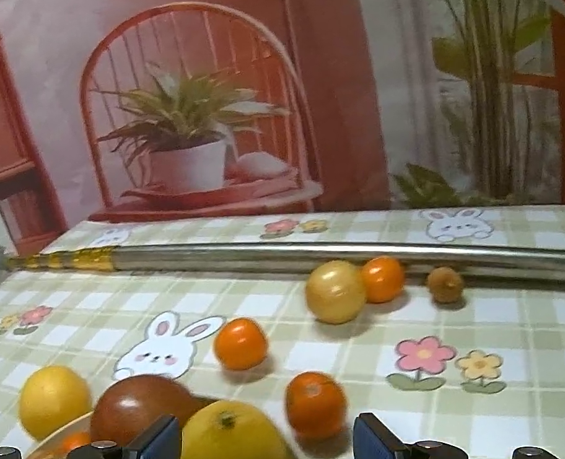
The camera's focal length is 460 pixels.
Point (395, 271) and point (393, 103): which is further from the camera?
point (393, 103)

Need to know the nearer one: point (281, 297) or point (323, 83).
point (281, 297)

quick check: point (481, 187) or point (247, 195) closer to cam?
point (481, 187)

